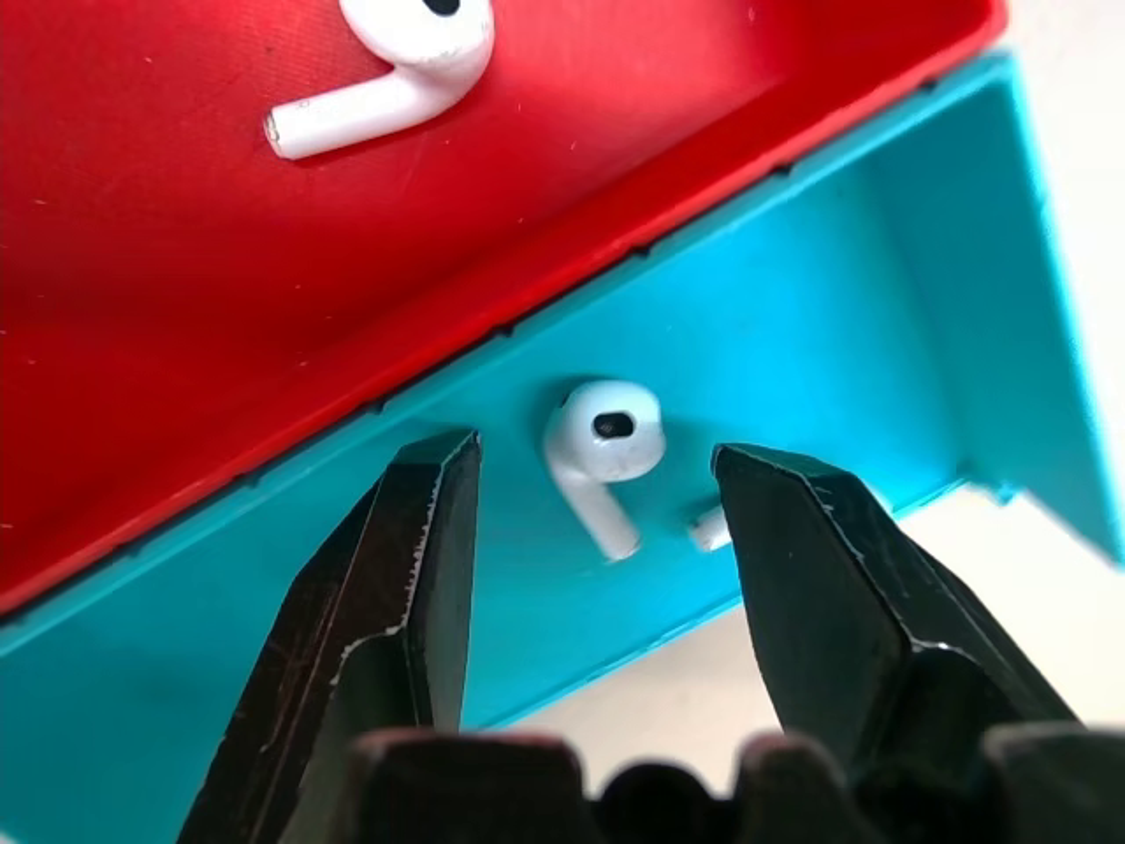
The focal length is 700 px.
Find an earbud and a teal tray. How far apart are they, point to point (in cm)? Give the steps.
Earbud: at (603, 438), depth ≈ 10.2 cm
Teal tray: at (862, 315), depth ≈ 10.7 cm
Gap in the image plane ≈ 4.5 cm
Depth gap = 10.7 − 10.2 = 0.5 cm
Straight-line distance = √(gap in the image plane² + depth gap²) = √(4.5² + 0.5²) = 4.5 cm
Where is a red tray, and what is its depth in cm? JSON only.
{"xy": [213, 298], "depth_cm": 9.9}
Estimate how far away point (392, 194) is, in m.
0.097
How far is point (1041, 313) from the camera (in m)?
0.080
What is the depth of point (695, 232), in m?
0.075
